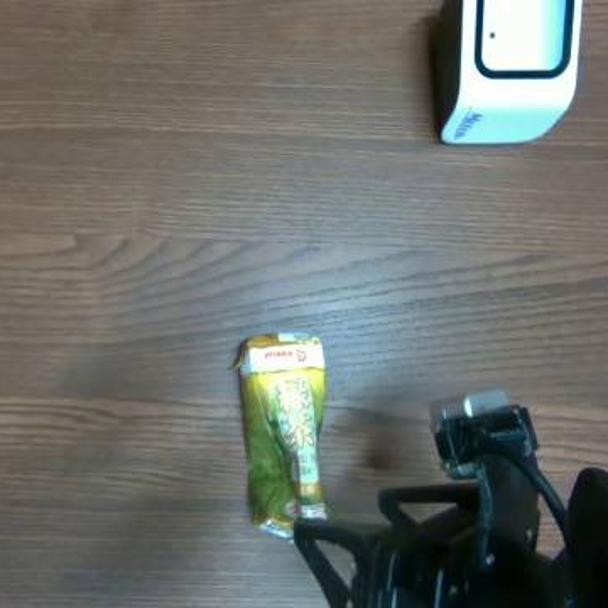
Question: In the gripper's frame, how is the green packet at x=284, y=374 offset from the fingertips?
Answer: 1.0 cm to the right, 13.2 cm down and 24.2 cm forward

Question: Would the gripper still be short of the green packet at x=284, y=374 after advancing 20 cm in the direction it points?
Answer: yep

